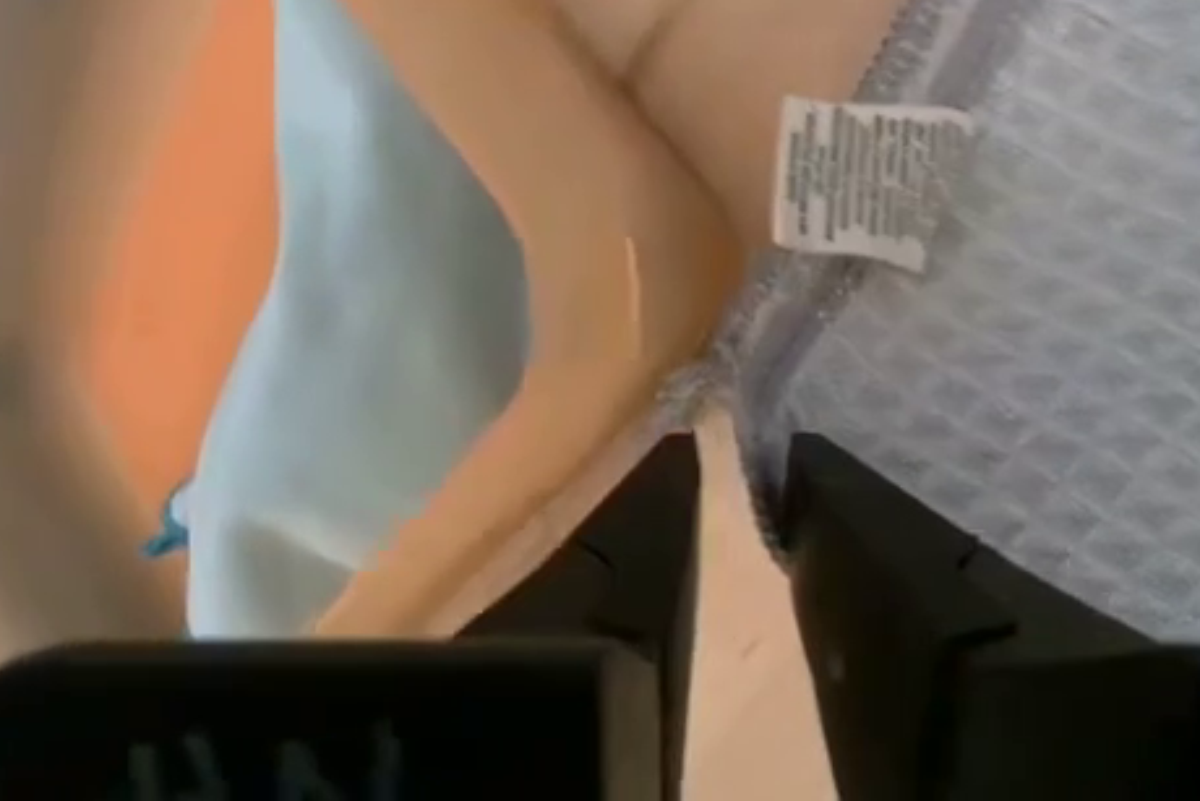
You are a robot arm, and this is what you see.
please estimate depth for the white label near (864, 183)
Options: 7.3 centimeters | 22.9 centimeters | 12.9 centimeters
12.9 centimeters
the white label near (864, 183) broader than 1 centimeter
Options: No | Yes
Yes
